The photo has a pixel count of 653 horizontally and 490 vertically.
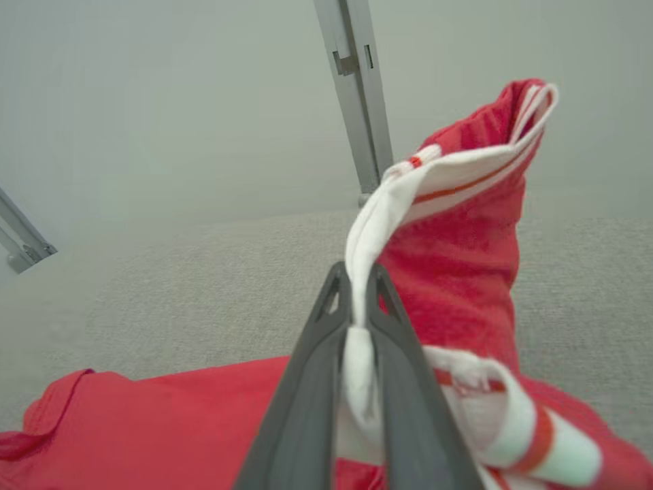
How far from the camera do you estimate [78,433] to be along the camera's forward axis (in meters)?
0.207

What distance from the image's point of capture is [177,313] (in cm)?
33.3

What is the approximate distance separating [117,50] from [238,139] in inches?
10.61

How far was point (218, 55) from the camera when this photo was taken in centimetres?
59.2

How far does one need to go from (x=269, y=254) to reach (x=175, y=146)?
48.5 centimetres

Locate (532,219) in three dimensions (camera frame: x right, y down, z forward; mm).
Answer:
(188, -23, 295)

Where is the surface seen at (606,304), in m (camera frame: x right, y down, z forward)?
(0.175, 0.037, 0.197)

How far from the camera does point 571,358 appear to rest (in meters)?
0.177

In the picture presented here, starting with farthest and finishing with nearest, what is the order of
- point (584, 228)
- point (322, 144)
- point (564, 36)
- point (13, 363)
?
point (322, 144) → point (564, 36) → point (13, 363) → point (584, 228)

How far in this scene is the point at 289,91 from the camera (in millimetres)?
600

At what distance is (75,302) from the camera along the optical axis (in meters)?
0.429

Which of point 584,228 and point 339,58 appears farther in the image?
point 339,58

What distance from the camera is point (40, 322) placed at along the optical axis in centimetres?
41.3

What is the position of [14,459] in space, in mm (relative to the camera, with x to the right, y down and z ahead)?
(-188, 129, 200)

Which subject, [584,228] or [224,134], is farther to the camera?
[224,134]

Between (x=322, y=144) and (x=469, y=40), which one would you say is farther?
(x=322, y=144)

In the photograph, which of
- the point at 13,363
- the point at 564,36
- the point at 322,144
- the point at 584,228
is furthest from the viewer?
the point at 322,144

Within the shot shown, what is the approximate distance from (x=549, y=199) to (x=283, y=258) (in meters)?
0.279

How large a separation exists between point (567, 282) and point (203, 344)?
0.281 meters

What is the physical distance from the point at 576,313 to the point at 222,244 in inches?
14.94

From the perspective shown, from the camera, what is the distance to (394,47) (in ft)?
1.714

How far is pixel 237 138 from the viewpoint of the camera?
67.8cm

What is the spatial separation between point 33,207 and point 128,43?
2.050 ft
